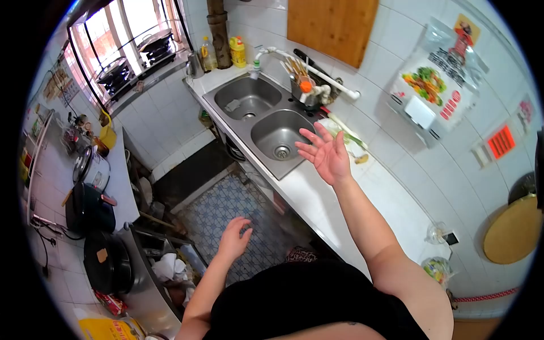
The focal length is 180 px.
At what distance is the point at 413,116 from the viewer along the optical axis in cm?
38.2

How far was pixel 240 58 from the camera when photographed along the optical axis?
1.007m

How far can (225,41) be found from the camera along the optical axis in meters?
0.890

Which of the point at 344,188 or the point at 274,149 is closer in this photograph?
the point at 344,188

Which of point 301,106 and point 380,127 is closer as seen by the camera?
point 380,127

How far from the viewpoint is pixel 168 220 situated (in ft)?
4.043

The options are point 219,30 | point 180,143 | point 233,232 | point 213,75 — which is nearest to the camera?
point 233,232

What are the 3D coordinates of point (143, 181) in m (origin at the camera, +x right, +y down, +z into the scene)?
(-1.262, 0.104, 1.186)

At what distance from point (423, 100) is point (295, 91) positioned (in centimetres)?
60.5

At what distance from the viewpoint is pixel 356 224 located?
0.342m

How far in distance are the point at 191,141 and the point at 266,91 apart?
999 mm

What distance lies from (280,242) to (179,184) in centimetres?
105.5

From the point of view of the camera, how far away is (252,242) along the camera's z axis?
1.305 meters

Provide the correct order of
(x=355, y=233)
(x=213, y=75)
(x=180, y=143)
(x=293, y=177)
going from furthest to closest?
(x=180, y=143), (x=213, y=75), (x=293, y=177), (x=355, y=233)

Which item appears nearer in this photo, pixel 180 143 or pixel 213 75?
pixel 213 75

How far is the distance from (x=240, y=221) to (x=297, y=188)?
300 mm

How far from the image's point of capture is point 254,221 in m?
1.357

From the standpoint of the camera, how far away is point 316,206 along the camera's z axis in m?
0.663

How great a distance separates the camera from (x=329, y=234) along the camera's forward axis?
606 mm

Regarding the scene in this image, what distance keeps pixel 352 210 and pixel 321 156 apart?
0.145 meters

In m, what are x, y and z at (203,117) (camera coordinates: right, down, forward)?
(-0.698, -0.460, 1.360)

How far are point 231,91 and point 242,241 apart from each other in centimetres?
98.7

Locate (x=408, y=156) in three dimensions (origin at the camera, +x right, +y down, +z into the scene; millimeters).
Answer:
(530, -56, 611)
